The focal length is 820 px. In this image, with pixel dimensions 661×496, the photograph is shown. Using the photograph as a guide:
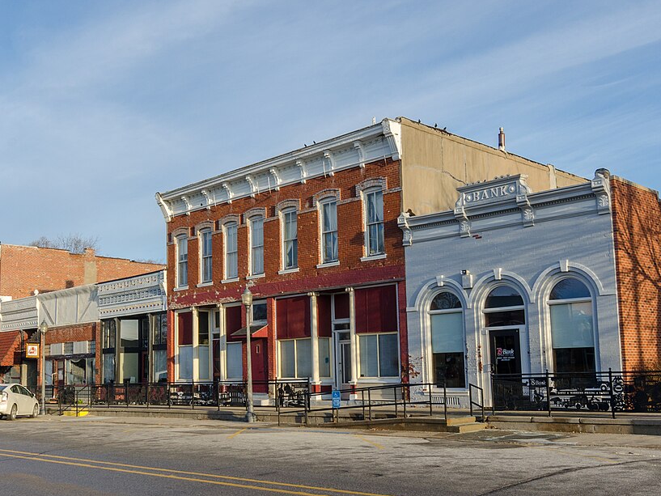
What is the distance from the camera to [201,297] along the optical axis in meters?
35.2

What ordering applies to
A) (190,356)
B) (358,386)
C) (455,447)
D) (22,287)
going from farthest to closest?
1. (22,287)
2. (190,356)
3. (358,386)
4. (455,447)

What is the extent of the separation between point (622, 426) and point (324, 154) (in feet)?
50.3

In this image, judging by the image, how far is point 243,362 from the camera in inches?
1305

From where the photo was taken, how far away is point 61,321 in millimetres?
44227

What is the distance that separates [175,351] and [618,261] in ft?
68.0

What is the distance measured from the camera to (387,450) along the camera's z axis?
16.2 meters

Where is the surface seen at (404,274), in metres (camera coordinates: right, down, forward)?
(2.46, 0.88, 27.19)

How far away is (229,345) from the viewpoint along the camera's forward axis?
112ft

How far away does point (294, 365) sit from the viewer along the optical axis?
31.0 metres

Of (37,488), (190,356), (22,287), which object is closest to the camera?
(37,488)

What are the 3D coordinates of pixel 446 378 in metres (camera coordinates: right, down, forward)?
(3.67, 4.13, 26.02)

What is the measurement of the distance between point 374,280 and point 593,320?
7.91 m

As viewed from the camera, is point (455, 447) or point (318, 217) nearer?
point (455, 447)

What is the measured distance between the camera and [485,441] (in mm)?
17645

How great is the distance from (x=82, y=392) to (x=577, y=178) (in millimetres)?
23908

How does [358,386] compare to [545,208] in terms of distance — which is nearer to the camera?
[545,208]

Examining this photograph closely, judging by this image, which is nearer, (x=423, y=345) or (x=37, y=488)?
(x=37, y=488)

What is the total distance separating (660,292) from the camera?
23812 millimetres

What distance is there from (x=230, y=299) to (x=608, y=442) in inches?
779

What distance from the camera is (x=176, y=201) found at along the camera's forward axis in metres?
36.8

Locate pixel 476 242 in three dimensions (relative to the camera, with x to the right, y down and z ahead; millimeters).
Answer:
(4506, -176, 25395)

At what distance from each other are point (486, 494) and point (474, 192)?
53.0 feet
